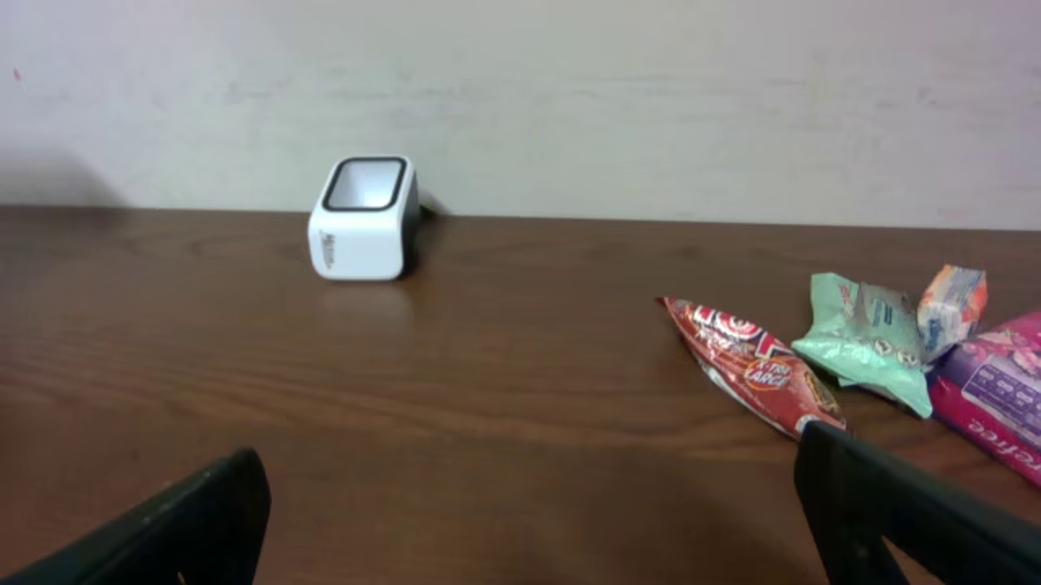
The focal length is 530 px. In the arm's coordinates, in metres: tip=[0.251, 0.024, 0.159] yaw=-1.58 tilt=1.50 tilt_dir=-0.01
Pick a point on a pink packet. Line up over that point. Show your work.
Pink packet: pixel (984, 390)
Spot straight below the gripper: below the picture
Error right in the picture ≈ 0.262 m
Error up in the picture ≈ 0.169 m
Picture right, in the arm's axes = (cos(yaw), sin(yaw)) = (cos(-1.58), sin(-1.58)) = (-0.009, -1.000)
Picture up, in the arm's axes = (-sin(yaw), cos(yaw)) = (1.000, -0.009)
Move = error right × picture right + error up × picture up = 0.262 × (-0.009, -1.000) + 0.169 × (1.000, -0.009) = (0.167, -0.264) m
Target = tip + move = (0.251, 0.024) + (0.167, -0.264) = (0.418, -0.240) m
Length of the move = √(0.167² + (-0.264)²) = 0.312 m
Lined up already (within 0.02 m)? 0.312 ≥ 0.02, so no
